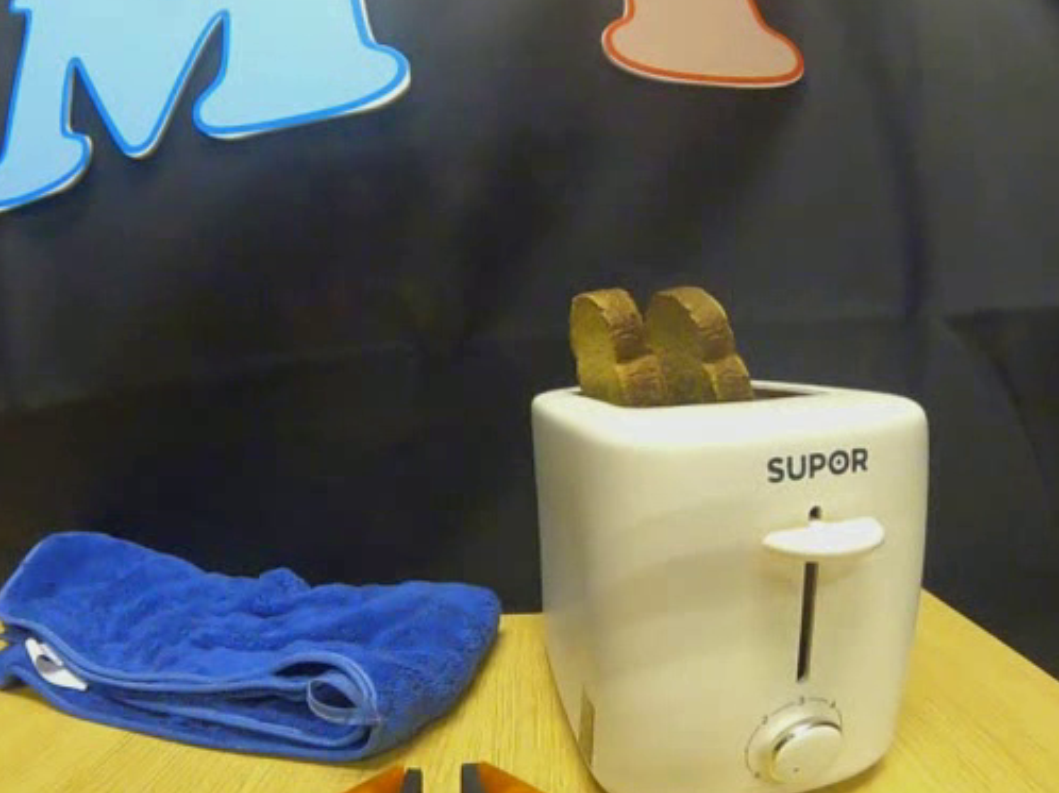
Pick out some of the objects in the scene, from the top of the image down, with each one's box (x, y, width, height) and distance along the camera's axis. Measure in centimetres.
toasted bread slice: [646, 285, 107, 119]; 25.9 cm
toasted bread slice: [568, 289, 98, 117]; 25.9 cm

